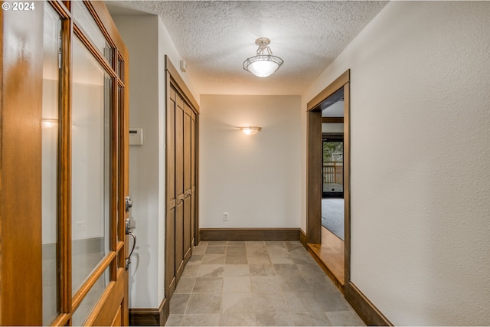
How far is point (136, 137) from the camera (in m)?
1.90
